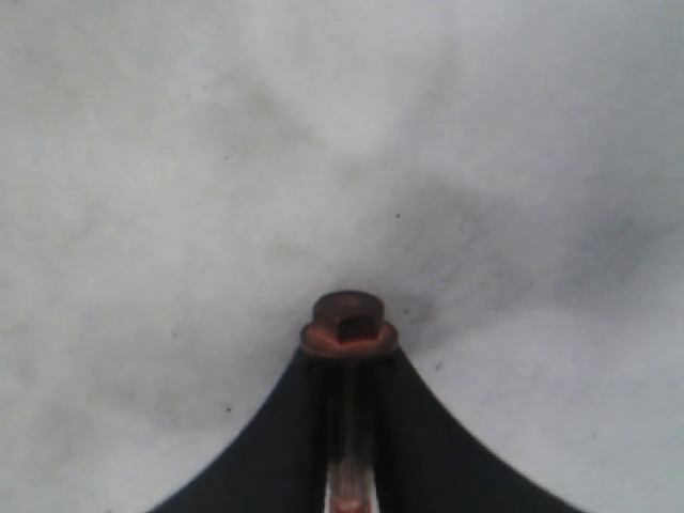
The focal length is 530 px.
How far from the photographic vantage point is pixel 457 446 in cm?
7.5

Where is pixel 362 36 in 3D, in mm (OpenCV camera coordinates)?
(5, -50, 134)

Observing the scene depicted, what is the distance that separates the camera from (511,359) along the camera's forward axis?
146 millimetres

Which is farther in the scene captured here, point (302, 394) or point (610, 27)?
point (610, 27)

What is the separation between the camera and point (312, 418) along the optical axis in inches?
3.33

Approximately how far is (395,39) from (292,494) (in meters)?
0.110

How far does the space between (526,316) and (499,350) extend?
0.012m

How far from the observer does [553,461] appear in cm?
15.3

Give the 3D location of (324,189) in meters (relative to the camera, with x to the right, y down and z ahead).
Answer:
(-0.005, -0.011, 0.136)

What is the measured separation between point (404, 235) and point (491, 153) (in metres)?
0.031

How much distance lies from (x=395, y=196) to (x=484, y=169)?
0.024m

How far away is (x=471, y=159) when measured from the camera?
138mm

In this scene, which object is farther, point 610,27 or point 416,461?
point 610,27

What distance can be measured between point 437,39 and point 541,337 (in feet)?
0.278

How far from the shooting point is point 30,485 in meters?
0.139

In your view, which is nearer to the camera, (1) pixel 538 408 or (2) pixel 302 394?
(2) pixel 302 394

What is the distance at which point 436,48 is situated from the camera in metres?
0.136

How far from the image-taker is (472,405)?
147 millimetres

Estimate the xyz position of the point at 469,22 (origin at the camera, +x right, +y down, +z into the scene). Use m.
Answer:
(0.033, -0.054, 0.137)

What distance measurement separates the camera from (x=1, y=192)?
13.0 cm

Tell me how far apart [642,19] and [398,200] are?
0.264ft
